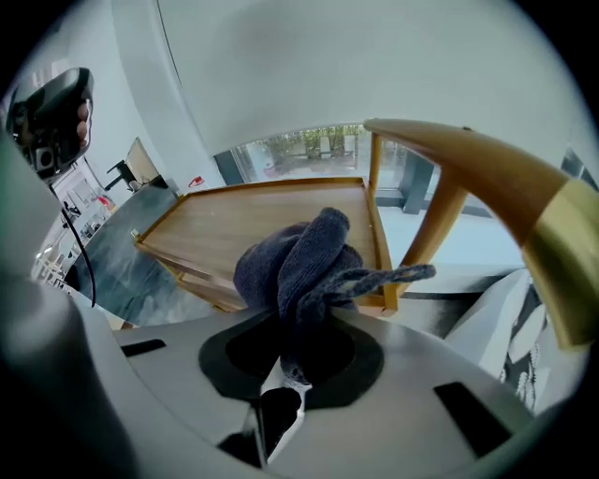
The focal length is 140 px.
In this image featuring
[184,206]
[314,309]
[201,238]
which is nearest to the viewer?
[314,309]

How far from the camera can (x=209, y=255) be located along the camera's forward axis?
230 mm

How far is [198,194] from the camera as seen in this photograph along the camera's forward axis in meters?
0.47

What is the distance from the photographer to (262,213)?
0.29 m

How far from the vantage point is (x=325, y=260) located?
0.297 ft

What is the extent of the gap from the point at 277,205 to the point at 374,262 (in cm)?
22.4

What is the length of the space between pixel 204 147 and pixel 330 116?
1.965 feet

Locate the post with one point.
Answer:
(486, 178)

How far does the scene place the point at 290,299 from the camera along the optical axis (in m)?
0.09

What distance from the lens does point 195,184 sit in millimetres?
524

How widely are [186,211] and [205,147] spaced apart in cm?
40.3

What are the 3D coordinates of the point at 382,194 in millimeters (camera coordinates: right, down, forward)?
(401, -198, 609)

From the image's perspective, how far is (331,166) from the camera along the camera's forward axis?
809mm

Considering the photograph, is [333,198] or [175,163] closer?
[333,198]

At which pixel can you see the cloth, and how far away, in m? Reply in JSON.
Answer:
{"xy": [300, 262], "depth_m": 0.092}

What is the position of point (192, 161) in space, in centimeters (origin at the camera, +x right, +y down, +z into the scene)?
(-48.5, -33.8, 51.4)

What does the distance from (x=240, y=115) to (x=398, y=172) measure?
0.74 metres

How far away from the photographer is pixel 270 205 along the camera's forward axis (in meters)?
0.31
